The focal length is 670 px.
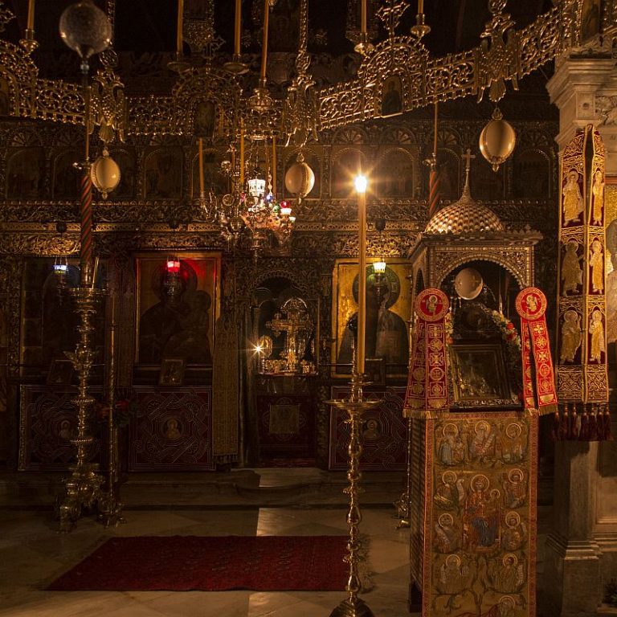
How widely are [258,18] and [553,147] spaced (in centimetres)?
373

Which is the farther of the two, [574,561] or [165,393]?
[165,393]

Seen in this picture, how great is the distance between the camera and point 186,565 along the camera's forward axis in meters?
5.07

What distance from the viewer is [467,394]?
374 centimetres

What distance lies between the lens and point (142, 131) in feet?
14.2

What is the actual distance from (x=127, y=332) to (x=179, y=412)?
3.75ft

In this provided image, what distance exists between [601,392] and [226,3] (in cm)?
684

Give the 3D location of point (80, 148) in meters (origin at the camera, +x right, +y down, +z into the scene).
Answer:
(-2.74, -1.93, 8.10)

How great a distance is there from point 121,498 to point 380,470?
2966 mm

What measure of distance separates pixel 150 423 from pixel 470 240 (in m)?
5.31

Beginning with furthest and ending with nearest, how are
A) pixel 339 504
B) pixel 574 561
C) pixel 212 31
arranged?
pixel 339 504, pixel 574 561, pixel 212 31

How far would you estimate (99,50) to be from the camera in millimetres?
1994

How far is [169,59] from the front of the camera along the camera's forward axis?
7961 mm

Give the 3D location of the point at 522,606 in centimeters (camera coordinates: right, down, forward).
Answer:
(116, 162, 365)

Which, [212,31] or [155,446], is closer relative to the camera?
[212,31]

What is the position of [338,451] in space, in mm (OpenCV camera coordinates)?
(356, 1686, 7949)

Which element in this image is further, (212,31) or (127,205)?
(127,205)

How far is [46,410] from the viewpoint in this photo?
8000 mm

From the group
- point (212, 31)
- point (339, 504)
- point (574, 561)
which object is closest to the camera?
point (212, 31)

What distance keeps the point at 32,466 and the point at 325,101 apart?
6.00 meters

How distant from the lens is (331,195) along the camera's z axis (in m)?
8.06

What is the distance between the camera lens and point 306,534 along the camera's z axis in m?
6.02

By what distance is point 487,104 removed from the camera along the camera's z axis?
7.97 m
